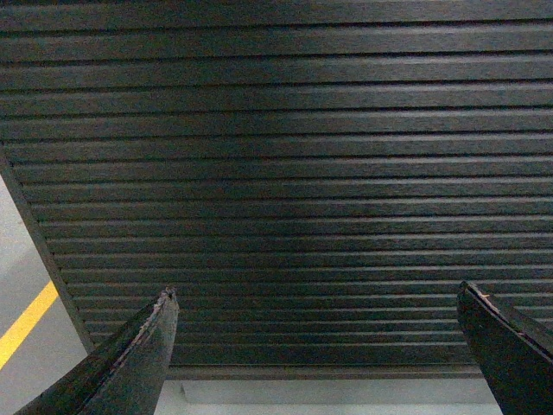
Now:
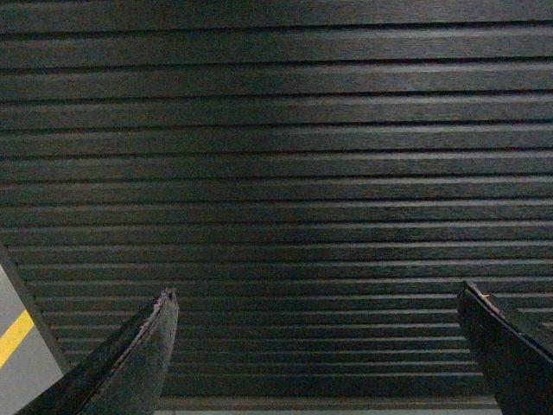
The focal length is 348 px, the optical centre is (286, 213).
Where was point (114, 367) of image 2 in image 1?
on the gripper
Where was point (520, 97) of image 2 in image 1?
[491, 86]
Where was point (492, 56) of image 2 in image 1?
[465, 50]
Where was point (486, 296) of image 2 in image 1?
on the gripper
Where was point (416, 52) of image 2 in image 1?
[400, 46]
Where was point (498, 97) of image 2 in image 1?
[472, 86]
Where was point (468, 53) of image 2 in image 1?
[445, 47]
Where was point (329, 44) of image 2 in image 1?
[323, 40]
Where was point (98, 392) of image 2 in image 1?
on the gripper
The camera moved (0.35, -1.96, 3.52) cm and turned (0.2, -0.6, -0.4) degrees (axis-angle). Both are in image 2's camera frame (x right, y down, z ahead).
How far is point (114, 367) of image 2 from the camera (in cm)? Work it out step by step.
Match in image 1: it moves with the camera, so can't triangulate
Estimated depth ≈ 7.0 cm
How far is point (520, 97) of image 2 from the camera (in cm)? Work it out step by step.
Match in image 1: (491, 86)
Lens distortion: small
With the camera's turn undone = (491, 86) rotated by (-0.2, 0.6, 0.4) degrees = (497, 88)
Disparity in x = 497 − 520 = -23 px
Pixels from centre = 497 − 286 = 211 px
Depth = (focal length × move right − pixels from centre × move ahead) / disparity = (348 × 0.35 − 211 × 3.52) / (-23) = (121.8 − 742.72) / (-23) = -620.92 / (-23) = 27.0 cm
